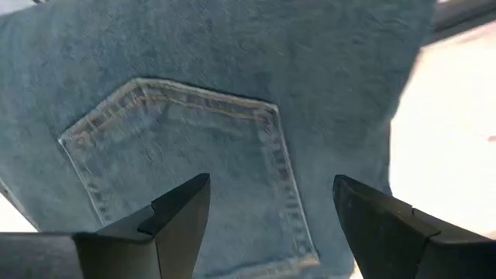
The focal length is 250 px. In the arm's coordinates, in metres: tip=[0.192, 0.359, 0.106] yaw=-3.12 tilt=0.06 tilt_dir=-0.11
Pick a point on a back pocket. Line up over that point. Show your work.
Back pocket: at (169, 131)
Where the gripper would land: (271, 150)
Gap right in the picture ≈ -0.060 m
Gap up in the picture ≈ 0.012 m
Picture right, in the arm's axes = (cos(yaw), sin(yaw)) = (cos(-3.12), sin(-3.12)) = (-1.000, -0.022)
Picture up, in the arm's axes = (-sin(yaw), cos(yaw)) = (0.022, -1.000)
Move = gap right × picture right + gap up × picture up = -0.060 × (-1.000, -0.022) + 0.012 × (0.022, -1.000) = (0.060, -0.011) m
Target = tip + move = (0.192, 0.359) + (0.060, -0.011) = (0.252, 0.348) m
Distance to move = √(0.060² + (-0.011)²) = 0.061 m
Lined up already (within 0.02 m)? 0.061 ≥ 0.02, so no
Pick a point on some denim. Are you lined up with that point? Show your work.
Denim: at (160, 91)
Where the gripper would land: (271, 150)
Gap right in the picture ≈ -0.061 m
Gap up in the picture ≈ 0.035 m
Picture right, in the arm's axes = (cos(yaw), sin(yaw)) = (cos(-3.12), sin(-3.12)) = (-1.000, -0.022)
Picture up, in the arm's axes = (-sin(yaw), cos(yaw)) = (0.022, -1.000)
Move = gap right × picture right + gap up × picture up = -0.061 × (-1.000, -0.022) + 0.035 × (0.022, -1.000) = (0.062, -0.034) m
Target = tip + move = (0.192, 0.359) + (0.062, -0.034) = (0.254, 0.325) m
Distance to move = √(0.062² + (-0.034)²) = 0.071 m
Lined up (within 0.02 m)? 0.071 ≥ 0.02, so no
